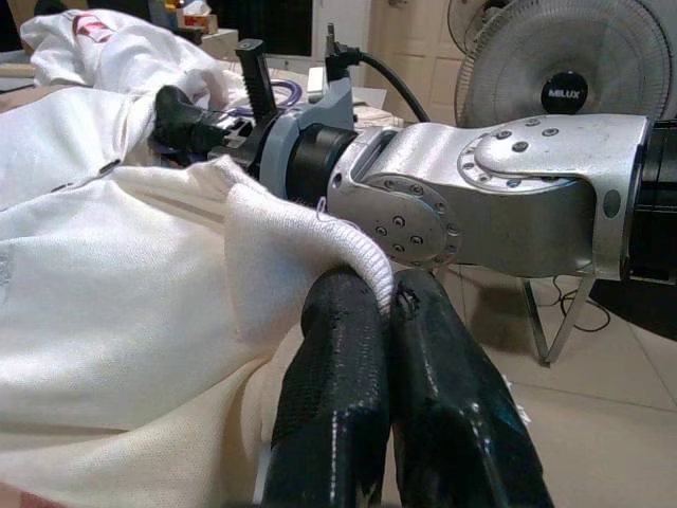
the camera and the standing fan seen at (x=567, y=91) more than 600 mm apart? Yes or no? Yes
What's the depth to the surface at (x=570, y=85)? 781 mm
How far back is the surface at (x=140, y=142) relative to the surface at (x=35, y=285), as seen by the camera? 108 mm
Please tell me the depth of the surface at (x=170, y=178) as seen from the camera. 161 mm
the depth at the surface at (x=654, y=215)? 145 mm
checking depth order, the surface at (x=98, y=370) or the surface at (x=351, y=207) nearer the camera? The surface at (x=98, y=370)
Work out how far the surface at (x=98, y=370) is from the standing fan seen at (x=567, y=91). 882 mm
